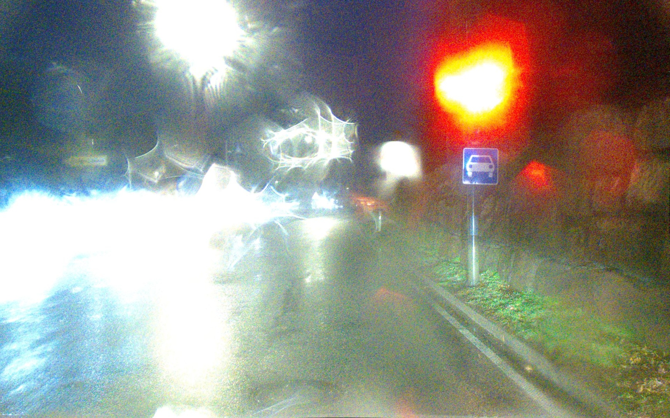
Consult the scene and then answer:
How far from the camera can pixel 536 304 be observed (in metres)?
7.26

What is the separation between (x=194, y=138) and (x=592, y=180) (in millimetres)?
22049

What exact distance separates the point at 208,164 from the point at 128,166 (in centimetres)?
5872

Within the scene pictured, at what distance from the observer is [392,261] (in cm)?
1567

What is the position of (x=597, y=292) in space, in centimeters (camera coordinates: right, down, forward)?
(290, 94, 634)

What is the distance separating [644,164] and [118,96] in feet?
55.9

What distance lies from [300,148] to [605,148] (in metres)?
64.6

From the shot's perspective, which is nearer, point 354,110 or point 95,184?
point 95,184

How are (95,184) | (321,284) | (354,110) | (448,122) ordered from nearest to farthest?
(448,122) < (321,284) < (95,184) < (354,110)

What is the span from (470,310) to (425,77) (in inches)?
157

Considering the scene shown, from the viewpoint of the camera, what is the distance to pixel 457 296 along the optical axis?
9238 mm

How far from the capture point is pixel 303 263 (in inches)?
589

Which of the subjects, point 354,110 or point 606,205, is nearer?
point 606,205

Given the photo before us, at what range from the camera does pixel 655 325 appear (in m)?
5.13

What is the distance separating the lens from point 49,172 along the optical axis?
1825 centimetres

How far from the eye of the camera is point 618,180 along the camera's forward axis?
6.18 metres

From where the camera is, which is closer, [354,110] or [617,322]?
[617,322]

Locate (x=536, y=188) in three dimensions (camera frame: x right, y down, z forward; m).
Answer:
(3.34, -0.28, 9.60)

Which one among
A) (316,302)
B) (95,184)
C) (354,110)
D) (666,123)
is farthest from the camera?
(354,110)

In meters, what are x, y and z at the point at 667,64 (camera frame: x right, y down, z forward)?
(9.49, -3.92, 16.38)

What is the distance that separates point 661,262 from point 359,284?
6.43 m

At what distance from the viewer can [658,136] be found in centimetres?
543

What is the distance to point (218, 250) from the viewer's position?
59.6 ft
